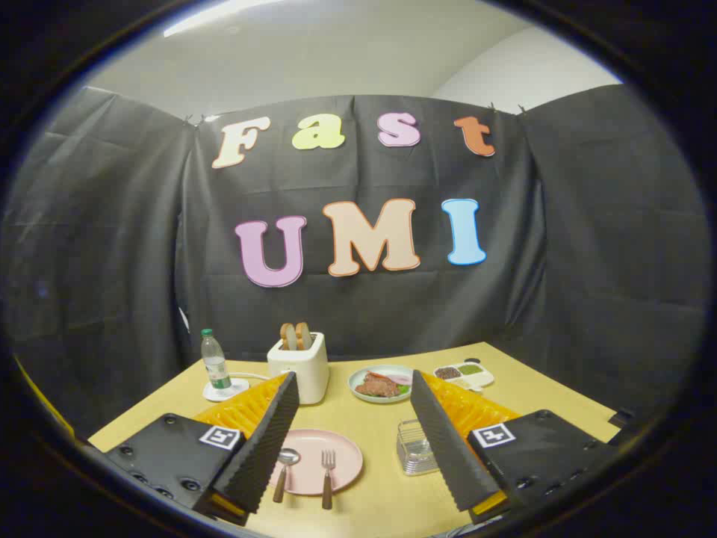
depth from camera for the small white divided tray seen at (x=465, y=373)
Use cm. 60.8 cm
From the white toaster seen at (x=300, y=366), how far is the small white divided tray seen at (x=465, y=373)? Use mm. 470 mm
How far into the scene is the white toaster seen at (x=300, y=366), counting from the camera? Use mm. 513 mm
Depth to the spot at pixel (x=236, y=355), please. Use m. 0.896 m
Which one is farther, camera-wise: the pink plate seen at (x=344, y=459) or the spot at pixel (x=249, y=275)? The spot at pixel (x=249, y=275)
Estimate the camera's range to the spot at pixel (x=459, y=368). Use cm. 65.3 cm
